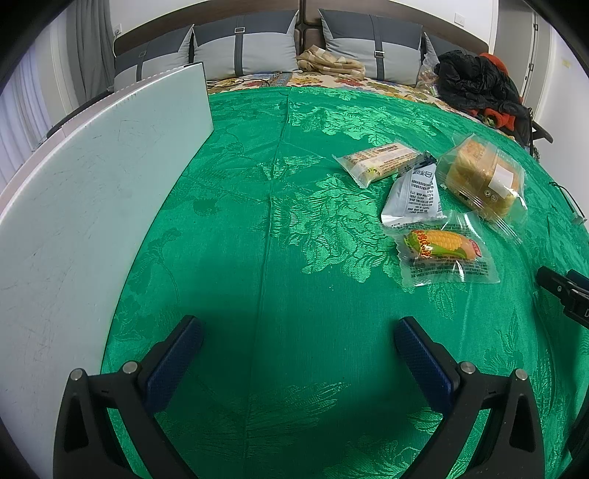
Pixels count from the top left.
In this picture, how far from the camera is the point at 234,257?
Somewhere near 13.7 centimetres.
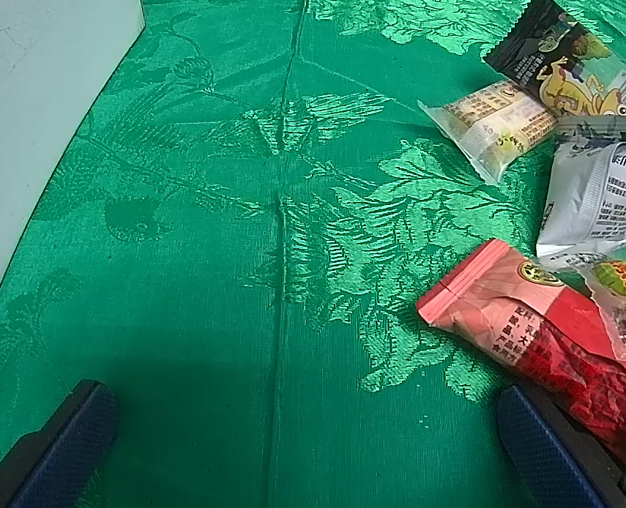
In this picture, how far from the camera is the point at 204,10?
Somewhere near 24.1 centimetres.
